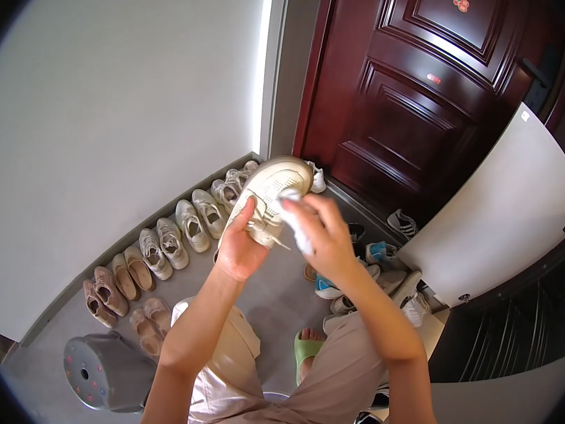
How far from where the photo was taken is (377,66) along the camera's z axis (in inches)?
25.47

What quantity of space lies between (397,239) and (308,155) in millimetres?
666

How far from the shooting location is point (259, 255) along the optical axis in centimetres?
33.6

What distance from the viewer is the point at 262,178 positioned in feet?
1.064

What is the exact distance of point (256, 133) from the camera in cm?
105.4

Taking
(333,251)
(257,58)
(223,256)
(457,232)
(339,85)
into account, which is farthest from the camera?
(339,85)

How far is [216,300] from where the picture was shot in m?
0.305

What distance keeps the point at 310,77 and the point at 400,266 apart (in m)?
0.955

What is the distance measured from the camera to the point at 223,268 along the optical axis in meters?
0.313

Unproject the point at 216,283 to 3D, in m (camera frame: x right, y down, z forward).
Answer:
(-0.101, 0.108, 0.310)

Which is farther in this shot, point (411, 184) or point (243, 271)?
point (411, 184)

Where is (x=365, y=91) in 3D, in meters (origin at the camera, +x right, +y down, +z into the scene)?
(0.348, -0.507, 0.764)

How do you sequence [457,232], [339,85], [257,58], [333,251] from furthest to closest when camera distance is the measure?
1. [339,85]
2. [257,58]
3. [457,232]
4. [333,251]

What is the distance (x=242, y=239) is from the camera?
32.4cm

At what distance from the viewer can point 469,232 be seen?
47.9cm

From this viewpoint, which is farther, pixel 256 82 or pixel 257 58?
pixel 256 82

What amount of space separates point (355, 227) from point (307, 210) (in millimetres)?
755

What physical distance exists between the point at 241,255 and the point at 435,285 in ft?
2.652

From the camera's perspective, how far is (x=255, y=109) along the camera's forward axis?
3.079 feet

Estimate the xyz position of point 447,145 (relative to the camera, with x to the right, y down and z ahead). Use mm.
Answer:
(672, -268, 667)

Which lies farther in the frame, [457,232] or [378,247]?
[378,247]

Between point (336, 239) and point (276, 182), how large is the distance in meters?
0.117

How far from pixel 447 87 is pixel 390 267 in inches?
43.75
